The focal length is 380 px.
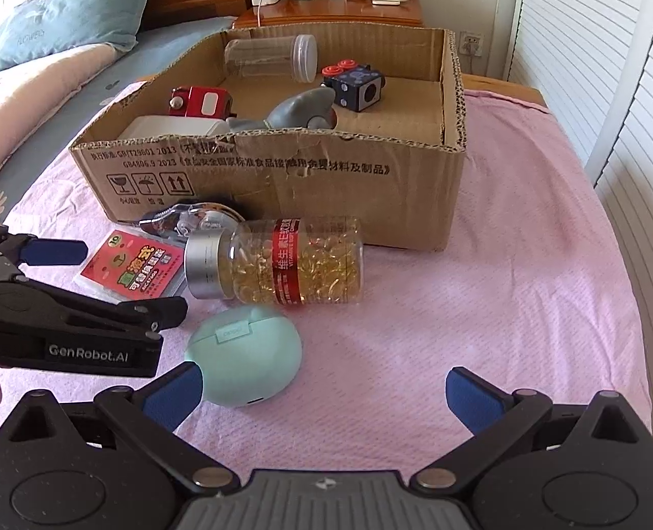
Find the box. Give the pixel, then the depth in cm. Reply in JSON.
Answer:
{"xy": [338, 185], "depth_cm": 19.3}

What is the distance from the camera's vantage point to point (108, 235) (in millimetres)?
262

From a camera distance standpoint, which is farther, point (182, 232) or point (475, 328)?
point (182, 232)

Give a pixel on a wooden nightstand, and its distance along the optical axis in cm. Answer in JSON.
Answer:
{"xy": [338, 13], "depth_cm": 77.9}

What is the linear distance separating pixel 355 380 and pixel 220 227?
4.52 inches

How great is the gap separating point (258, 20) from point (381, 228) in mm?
839

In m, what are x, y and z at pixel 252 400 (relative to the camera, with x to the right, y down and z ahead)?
(-0.034, 0.063, 0.166)

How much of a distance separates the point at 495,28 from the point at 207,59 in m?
1.11

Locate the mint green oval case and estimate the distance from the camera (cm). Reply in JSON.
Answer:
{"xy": [247, 350], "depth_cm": 17.2}

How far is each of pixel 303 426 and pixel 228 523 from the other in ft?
0.43

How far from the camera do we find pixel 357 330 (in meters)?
0.20

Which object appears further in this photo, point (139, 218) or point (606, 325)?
point (139, 218)

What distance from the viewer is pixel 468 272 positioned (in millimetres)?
216

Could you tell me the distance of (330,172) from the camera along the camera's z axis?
7.41 inches

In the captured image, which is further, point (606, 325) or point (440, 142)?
point (440, 142)

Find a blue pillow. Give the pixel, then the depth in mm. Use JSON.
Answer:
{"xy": [58, 37], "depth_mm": 731}

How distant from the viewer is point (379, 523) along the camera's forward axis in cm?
4.5

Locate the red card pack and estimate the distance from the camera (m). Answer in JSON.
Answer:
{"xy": [140, 269], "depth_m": 0.223}

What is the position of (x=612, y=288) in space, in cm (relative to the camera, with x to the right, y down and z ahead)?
(18.7, 1.3, 19.6)

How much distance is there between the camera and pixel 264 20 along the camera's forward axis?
2.597ft

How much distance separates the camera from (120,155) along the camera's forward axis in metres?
0.20

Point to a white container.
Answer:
(170, 127)

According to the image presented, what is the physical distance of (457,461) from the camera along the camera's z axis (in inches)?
2.34
